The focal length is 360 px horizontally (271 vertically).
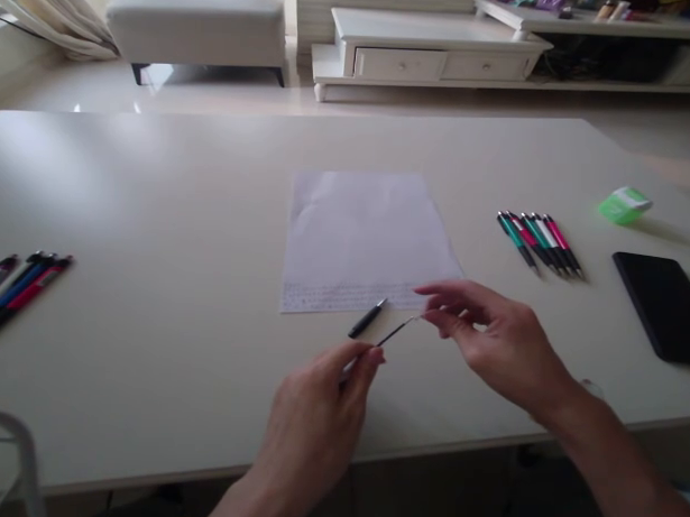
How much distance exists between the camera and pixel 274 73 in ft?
4.760

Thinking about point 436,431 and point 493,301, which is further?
point 436,431

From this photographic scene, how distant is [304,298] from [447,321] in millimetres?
166

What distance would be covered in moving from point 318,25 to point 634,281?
1.937 meters

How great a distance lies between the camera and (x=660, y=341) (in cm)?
39.2

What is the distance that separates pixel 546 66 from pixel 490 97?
1.158 feet

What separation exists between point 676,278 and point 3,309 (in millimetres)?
751

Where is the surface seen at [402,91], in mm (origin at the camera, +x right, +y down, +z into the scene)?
(283, -1086, 1561)

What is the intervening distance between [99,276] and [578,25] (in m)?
2.341

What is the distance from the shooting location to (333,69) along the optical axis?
137.1 centimetres

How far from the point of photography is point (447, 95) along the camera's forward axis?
1549mm

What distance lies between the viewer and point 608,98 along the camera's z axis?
1.511 meters

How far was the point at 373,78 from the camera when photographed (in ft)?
4.334

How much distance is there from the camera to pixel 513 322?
261 millimetres

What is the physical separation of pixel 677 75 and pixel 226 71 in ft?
7.127

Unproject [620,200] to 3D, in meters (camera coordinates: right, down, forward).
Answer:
(0.392, -0.109, 0.480)

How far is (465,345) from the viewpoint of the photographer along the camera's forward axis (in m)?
0.282

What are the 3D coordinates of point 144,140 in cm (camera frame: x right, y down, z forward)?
(-95.4, -74.0, 160.1)

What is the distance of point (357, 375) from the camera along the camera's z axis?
299 mm
